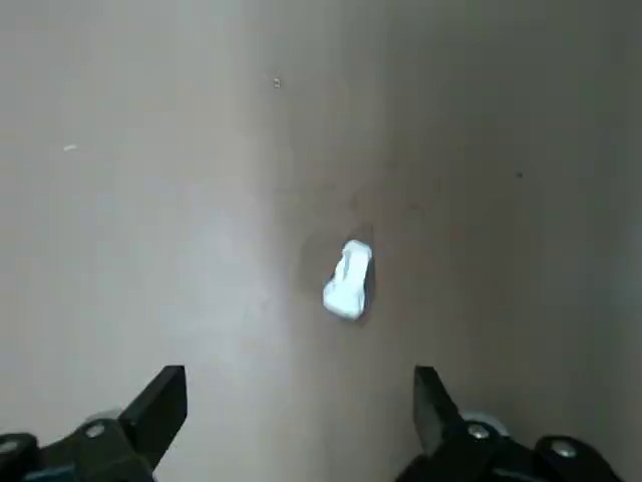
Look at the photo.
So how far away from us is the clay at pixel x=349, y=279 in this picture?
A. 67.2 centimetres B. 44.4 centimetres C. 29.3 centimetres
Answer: C. 29.3 centimetres
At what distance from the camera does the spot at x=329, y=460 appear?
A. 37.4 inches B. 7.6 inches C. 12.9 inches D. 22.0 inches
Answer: C. 12.9 inches
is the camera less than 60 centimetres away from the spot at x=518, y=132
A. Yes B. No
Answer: A. Yes
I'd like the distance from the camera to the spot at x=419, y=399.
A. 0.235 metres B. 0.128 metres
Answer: B. 0.128 metres
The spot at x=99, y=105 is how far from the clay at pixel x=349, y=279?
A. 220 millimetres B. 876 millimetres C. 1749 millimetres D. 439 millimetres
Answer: A. 220 millimetres
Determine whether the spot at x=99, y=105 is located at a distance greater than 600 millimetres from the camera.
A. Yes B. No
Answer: B. No
